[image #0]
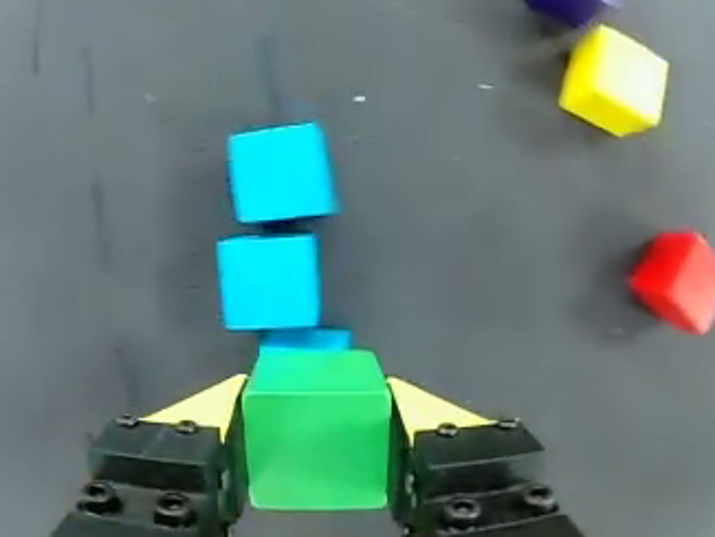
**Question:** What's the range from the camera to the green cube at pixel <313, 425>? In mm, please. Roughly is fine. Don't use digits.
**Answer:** ninety-six millimetres

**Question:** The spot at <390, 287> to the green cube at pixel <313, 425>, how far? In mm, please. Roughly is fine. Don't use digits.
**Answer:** ninety millimetres

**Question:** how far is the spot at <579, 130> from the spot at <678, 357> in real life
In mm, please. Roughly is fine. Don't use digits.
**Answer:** one hundred twenty-one millimetres

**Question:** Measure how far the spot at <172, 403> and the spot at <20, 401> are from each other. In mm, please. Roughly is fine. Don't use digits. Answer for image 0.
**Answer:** ninety-one millimetres

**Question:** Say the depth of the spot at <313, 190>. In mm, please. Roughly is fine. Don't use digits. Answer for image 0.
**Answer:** one hundred forty-six millimetres

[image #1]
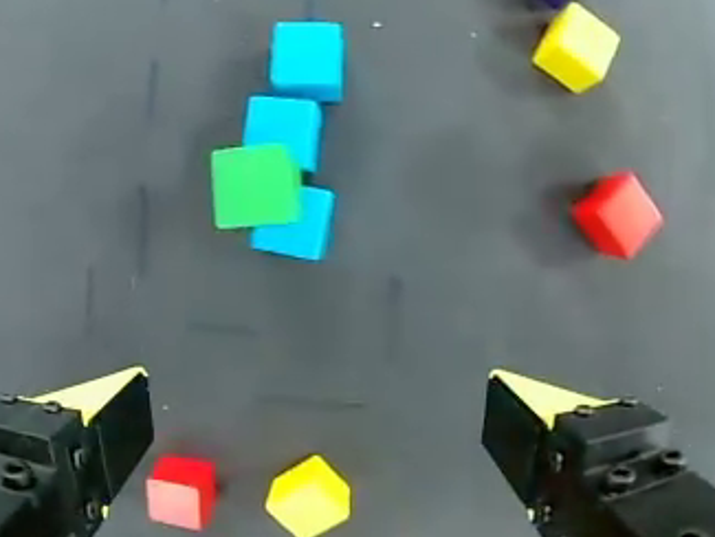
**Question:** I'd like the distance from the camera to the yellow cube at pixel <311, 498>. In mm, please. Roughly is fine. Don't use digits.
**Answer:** two hundred eight millimetres

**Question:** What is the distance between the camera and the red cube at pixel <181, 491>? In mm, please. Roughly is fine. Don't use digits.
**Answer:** two hundred nine millimetres

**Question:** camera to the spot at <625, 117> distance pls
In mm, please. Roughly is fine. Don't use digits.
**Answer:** two hundred nineteen millimetres

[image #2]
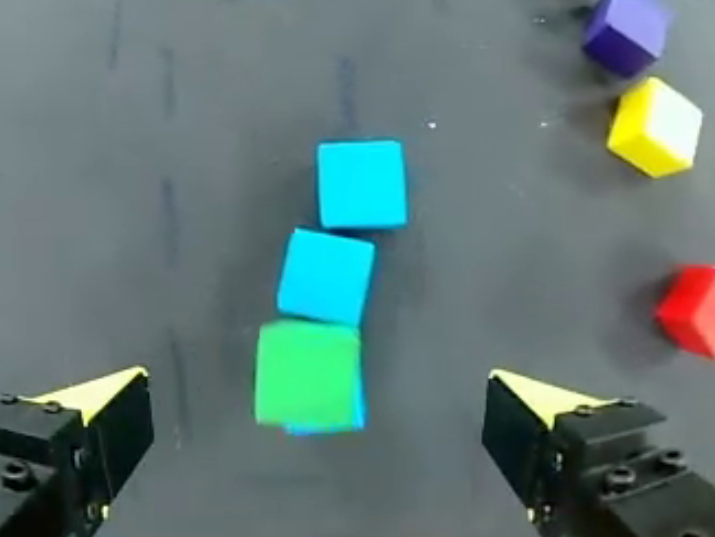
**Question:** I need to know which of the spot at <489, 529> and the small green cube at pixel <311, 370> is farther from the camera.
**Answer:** the spot at <489, 529>

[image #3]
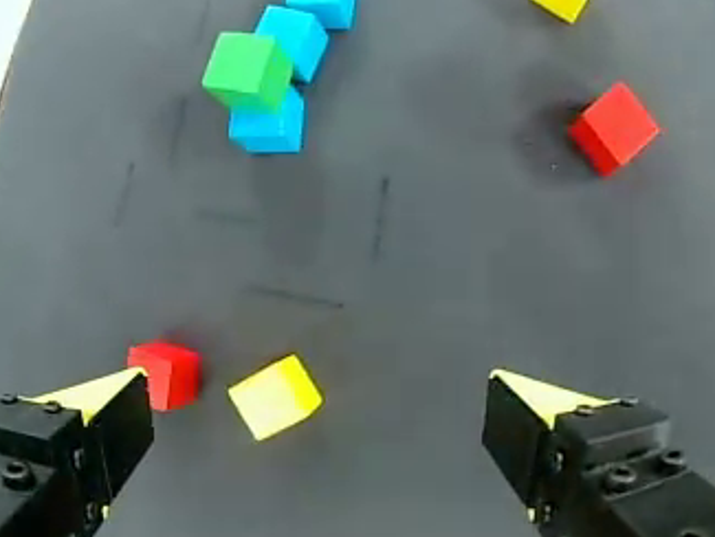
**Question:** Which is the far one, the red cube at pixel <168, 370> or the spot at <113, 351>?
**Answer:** the spot at <113, 351>

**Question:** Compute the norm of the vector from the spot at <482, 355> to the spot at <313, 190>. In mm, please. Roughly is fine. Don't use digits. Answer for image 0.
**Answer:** ninety-seven millimetres

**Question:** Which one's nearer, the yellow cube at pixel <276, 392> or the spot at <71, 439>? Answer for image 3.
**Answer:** the spot at <71, 439>

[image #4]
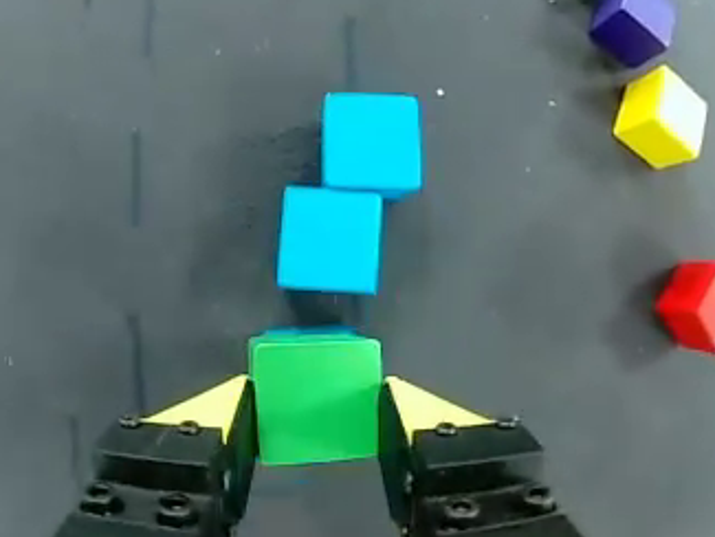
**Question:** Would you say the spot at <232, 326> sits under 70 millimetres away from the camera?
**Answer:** no

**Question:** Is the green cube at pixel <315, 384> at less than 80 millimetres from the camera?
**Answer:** no

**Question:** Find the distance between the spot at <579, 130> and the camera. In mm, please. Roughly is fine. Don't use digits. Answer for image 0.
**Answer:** one hundred seventy-three millimetres

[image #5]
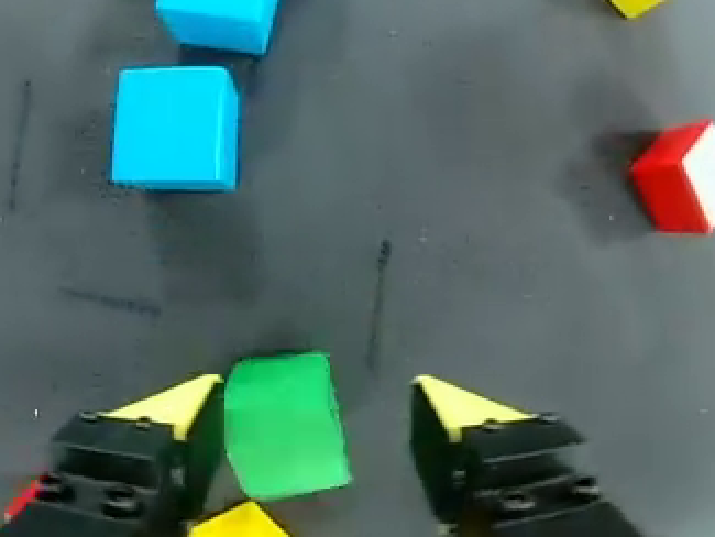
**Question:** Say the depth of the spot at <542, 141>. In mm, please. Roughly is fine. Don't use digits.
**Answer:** one hundred forty-seven millimetres

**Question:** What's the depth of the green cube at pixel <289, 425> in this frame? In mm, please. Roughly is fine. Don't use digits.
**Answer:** one hundred fifteen millimetres

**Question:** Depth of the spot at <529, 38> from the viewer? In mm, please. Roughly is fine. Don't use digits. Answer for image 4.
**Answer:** one hundred seventy-four millimetres

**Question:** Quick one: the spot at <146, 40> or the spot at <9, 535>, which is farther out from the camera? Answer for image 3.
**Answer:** the spot at <146, 40>

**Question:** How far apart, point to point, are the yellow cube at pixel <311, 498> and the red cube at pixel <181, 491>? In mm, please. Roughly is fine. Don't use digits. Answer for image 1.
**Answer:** sixty-seven millimetres

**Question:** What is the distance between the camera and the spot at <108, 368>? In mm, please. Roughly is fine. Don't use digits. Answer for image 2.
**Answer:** one hundred ninety-six millimetres

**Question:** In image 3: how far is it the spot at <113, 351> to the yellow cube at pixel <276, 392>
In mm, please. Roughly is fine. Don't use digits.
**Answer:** one hundred twenty-seven millimetres

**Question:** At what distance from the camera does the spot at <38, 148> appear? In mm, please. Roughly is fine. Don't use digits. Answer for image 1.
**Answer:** two hundred fourteen millimetres

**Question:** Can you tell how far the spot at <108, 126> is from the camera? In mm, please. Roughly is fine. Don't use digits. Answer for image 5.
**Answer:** one hundred twenty-eight millimetres

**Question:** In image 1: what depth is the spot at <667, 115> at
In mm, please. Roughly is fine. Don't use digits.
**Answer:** two hundred nineteen millimetres

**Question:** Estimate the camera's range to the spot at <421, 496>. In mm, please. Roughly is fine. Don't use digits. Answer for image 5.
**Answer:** one hundred fifty-six millimetres

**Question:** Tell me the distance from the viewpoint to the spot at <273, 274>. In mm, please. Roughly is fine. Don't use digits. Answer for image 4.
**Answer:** one hundred sixty-five millimetres

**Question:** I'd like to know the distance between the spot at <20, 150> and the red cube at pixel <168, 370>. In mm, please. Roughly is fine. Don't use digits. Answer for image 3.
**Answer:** two hundred twenty-eight millimetres

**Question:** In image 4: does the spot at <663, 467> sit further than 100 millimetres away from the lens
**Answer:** yes

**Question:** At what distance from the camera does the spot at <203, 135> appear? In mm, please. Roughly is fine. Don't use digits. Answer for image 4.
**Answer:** one hundred sixty millimetres

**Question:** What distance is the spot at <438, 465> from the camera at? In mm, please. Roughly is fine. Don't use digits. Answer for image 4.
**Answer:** seventy-three millimetres

